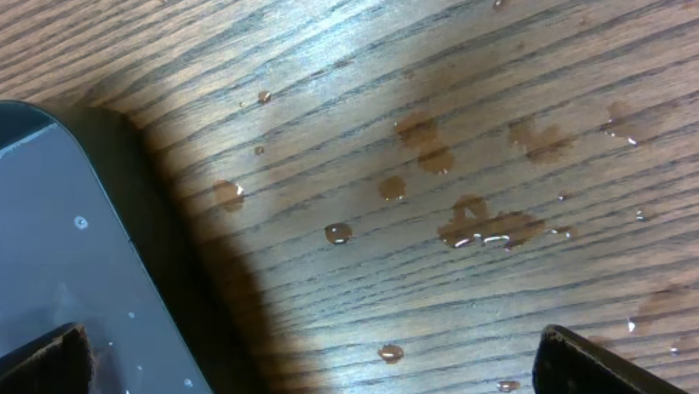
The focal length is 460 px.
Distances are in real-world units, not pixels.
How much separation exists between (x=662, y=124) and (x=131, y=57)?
7.12 inches

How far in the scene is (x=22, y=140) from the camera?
0.17 metres

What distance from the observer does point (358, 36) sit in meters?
0.15

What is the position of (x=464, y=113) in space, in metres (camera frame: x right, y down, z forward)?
(0.038, -0.028, 0.158)

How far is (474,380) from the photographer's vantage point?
18.9 centimetres

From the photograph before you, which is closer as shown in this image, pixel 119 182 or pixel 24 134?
pixel 119 182

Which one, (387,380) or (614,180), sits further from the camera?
(387,380)

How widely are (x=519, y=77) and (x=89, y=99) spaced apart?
0.15 m

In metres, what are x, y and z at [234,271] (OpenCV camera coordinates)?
(-0.046, 0.030, 0.184)

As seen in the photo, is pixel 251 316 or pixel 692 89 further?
pixel 251 316

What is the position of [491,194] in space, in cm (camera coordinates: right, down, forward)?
(4.9, -0.1, 16.6)

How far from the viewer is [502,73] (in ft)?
0.50

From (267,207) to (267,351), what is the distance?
6.4 cm

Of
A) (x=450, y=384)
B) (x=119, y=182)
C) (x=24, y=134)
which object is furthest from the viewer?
(x=450, y=384)

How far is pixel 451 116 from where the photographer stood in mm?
158

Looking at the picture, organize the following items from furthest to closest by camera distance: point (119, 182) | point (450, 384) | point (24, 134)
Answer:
point (450, 384) > point (24, 134) > point (119, 182)

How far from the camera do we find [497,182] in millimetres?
164

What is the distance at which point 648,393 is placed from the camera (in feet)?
0.23

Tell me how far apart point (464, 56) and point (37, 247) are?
182mm

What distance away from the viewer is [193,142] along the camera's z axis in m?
0.17

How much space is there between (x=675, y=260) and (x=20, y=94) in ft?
0.81

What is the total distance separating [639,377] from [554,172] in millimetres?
97

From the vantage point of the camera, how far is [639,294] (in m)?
0.17
